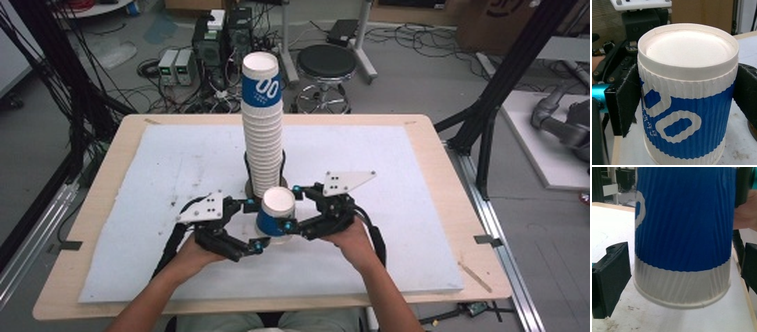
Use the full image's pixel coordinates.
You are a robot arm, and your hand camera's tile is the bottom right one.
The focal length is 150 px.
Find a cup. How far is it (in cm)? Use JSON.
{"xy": [683, 236], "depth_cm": 7.8}
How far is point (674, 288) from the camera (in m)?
0.09
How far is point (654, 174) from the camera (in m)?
0.07
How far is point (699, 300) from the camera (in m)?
0.09
